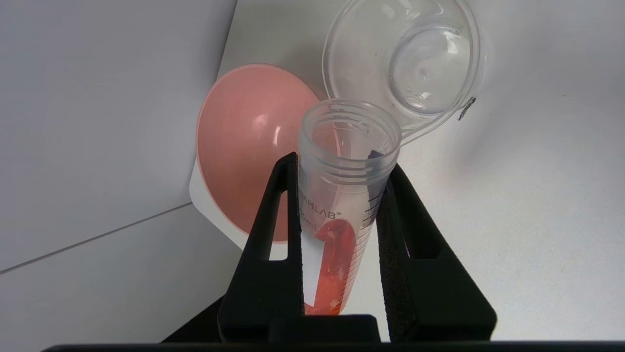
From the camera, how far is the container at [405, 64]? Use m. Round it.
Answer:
The depth is 0.25 meters.
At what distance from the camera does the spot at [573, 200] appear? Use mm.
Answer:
Looks like 220 millimeters.
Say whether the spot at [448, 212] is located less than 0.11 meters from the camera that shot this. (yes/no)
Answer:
no
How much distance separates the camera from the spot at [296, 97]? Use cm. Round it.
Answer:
I'd estimate 29 centimeters.
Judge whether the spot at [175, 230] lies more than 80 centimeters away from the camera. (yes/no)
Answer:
no
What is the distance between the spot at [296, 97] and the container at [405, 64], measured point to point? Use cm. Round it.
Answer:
Estimated: 10 centimeters.
